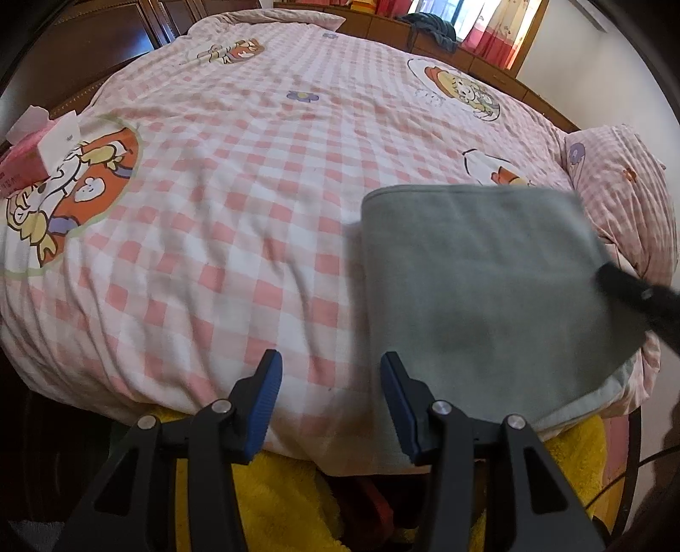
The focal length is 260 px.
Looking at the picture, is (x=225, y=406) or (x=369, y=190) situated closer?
(x=225, y=406)

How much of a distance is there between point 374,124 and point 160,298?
1.181ft

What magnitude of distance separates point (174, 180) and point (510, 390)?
28.6cm

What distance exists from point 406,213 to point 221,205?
5.23 inches

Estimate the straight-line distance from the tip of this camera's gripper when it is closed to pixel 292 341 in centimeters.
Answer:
2.6

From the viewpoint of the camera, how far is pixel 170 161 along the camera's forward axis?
0.20 m

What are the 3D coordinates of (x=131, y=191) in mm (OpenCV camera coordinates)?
(-178, -90, 172)

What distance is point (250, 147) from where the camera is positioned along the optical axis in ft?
0.76

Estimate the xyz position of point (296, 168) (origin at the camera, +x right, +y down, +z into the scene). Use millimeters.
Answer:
(-31, -113, 221)

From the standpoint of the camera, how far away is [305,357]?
143 mm

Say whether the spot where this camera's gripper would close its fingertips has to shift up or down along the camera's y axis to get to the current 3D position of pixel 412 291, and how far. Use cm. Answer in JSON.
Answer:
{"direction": "up", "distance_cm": 3.4}

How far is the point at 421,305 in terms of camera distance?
0.13 m

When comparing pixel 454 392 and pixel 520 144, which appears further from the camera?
pixel 520 144

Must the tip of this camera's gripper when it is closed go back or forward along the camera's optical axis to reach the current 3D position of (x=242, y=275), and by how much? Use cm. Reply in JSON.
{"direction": "forward", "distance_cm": 2.5}

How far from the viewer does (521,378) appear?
0.11 metres

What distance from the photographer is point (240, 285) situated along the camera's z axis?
0.15 metres

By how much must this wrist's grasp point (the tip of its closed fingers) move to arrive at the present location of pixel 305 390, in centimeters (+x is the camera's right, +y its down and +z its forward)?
(-1.3, 2.1, 0.6)

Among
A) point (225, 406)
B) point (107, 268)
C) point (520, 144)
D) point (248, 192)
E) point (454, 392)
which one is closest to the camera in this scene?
point (225, 406)

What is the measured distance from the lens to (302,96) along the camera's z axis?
1.107 feet

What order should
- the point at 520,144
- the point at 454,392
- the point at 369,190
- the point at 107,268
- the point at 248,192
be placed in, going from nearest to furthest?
the point at 454,392, the point at 107,268, the point at 248,192, the point at 369,190, the point at 520,144

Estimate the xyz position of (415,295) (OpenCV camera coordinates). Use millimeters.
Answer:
(47, 3, 135)

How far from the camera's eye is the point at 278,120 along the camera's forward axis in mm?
277

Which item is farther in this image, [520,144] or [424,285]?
[520,144]

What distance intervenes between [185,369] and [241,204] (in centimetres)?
12.4

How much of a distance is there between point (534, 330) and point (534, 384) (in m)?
0.03

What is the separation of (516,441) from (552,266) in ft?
0.41

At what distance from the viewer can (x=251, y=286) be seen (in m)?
0.15
